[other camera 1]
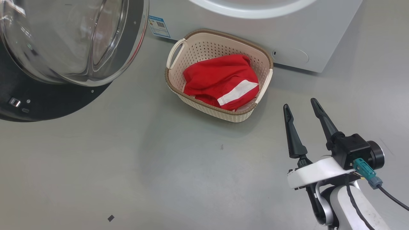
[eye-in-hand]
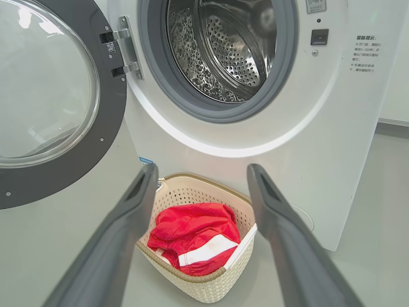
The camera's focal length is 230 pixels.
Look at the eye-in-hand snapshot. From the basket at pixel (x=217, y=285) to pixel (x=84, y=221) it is 0.579 metres.
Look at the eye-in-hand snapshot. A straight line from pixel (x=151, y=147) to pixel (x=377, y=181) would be 0.753 metres long.
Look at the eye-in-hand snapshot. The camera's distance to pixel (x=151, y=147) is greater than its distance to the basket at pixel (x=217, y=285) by 0.240 metres.
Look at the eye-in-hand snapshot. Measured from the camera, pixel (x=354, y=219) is 0.651 metres away.
